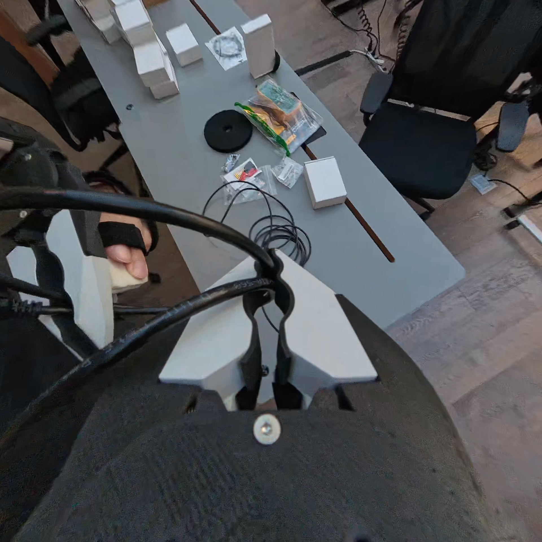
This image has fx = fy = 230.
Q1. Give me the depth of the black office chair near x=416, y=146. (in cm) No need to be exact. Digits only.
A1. 110

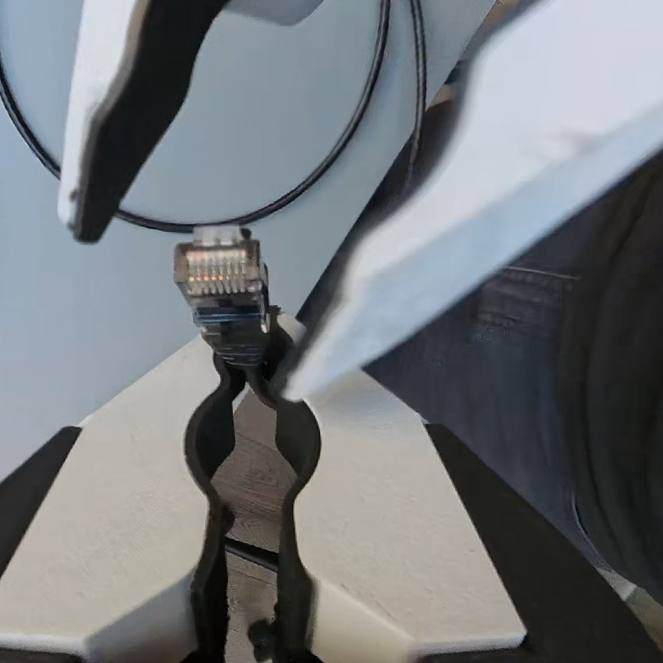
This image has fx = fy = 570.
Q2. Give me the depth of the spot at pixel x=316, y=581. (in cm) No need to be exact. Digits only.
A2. 7

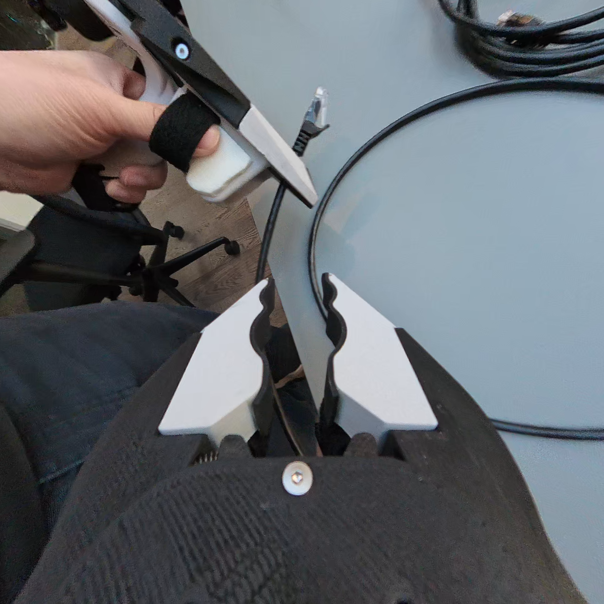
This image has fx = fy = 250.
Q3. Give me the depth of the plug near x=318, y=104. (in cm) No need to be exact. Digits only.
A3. 15

